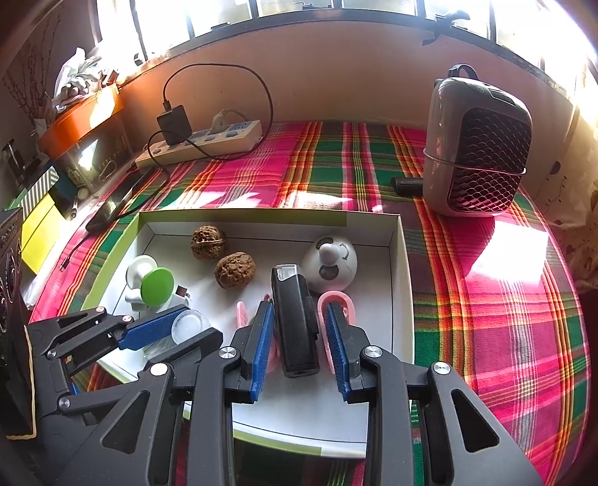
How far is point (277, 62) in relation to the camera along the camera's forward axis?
29.6 centimetres

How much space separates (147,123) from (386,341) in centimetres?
62.8

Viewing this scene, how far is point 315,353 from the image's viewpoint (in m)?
0.111

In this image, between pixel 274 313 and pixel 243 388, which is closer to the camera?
pixel 243 388

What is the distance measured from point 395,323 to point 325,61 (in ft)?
1.272

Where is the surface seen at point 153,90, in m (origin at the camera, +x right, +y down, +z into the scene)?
(-0.322, -0.359, 0.344)

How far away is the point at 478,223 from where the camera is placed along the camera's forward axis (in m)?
0.181

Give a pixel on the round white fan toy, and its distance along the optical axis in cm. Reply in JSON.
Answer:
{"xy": [331, 262], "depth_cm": 14.4}

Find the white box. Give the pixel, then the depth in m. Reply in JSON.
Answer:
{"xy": [398, 262], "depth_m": 0.140}

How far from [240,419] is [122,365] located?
112 mm

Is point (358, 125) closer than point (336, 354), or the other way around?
point (336, 354)

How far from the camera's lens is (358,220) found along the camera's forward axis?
15.6 cm

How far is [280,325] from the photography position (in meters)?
0.119

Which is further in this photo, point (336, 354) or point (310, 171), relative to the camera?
point (310, 171)

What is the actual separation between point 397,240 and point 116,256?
238mm

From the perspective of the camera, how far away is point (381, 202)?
0.695 ft

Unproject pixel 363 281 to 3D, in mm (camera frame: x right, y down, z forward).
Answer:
(47, 22, 157)

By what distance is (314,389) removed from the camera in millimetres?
117

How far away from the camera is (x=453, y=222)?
0.608ft

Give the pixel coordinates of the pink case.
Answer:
[336, 298]
